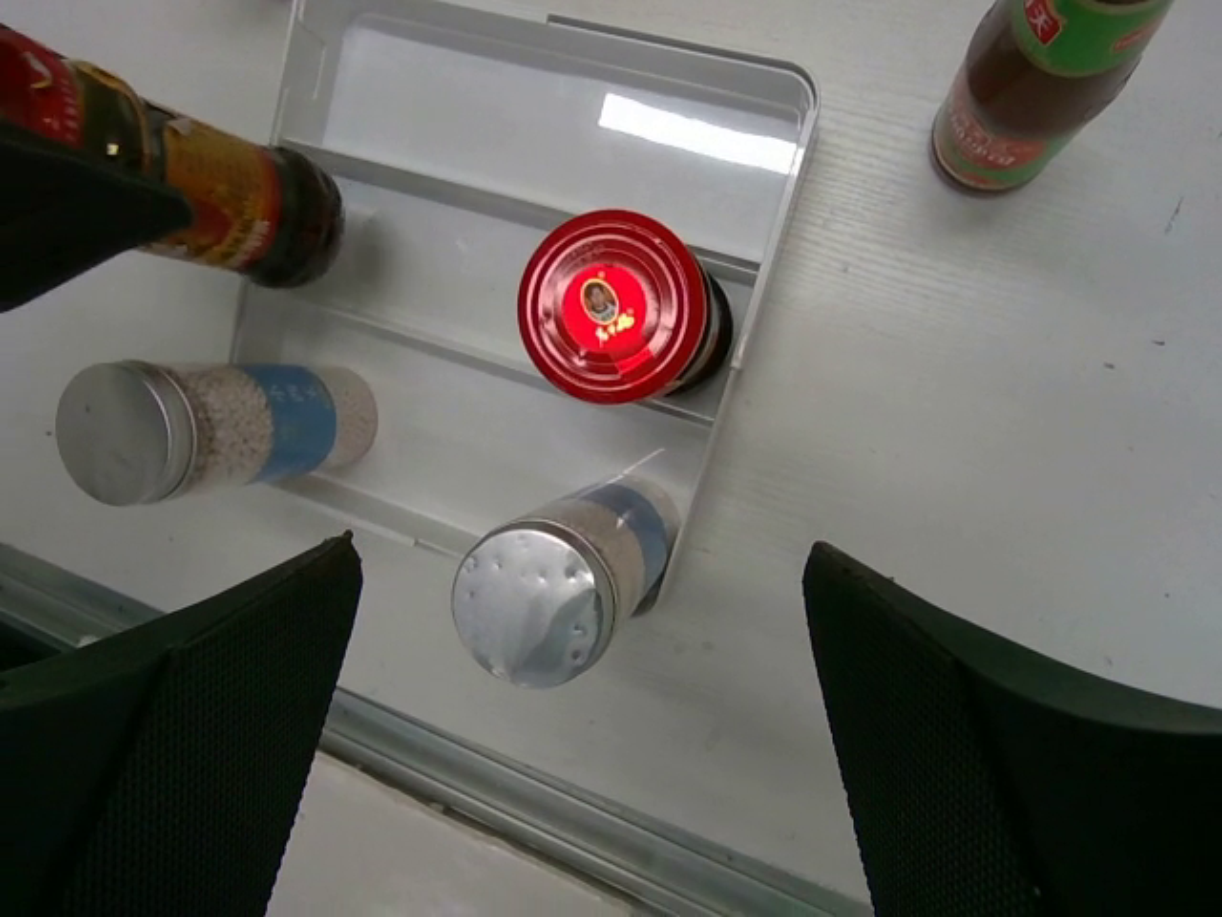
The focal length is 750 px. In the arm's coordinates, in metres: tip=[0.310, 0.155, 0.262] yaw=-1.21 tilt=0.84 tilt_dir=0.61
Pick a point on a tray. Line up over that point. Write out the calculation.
Tray: at (468, 125)
Spot straight below the gripper: (726, 466)
Offset right in the picture ≈ -0.140 m
Offset up in the picture ≈ 0.180 m
Picture right, in the arm's axes = (cos(yaw), sin(yaw)) = (cos(-1.21), sin(-1.21)) = (0.353, -0.936)
Picture up, in the arm's axes = (-sin(yaw), cos(yaw)) = (0.936, 0.353)
Move = offset right × picture right + offset up × picture up = -0.140 × (0.353, -0.936) + 0.180 × (0.936, 0.353) = (0.119, 0.195) m
Target = tip + move = (0.310, 0.155) + (0.119, 0.195) = (0.429, 0.350) m
Length of the move = √(0.119² + 0.195²) = 0.228 m
Lined up before moving (within 0.02 m)? 0.228 ≥ 0.02, so no
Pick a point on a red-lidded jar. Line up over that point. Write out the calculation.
Red-lidded jar: at (625, 323)
Spot straight below the gripper: (726, 466)
Offset right in the picture ≈ -0.019 m
Offset up in the picture ≈ 0.057 m
Picture right, in the arm's axes = (cos(yaw), sin(yaw)) = (cos(-1.21), sin(-1.21)) = (0.353, -0.936)
Picture up, in the arm's axes = (-sin(yaw), cos(yaw)) = (0.936, 0.353)
Move = offset right × picture right + offset up × picture up = -0.019 × (0.353, -0.936) + 0.057 × (0.936, 0.353) = (0.047, 0.038) m
Target = tip + move = (0.310, 0.155) + (0.047, 0.038) = (0.357, 0.193) m
Length of the move = √(0.047² + 0.038²) = 0.060 m
Lined up before moving (within 0.02 m)? 0.060 ≥ 0.02, so no
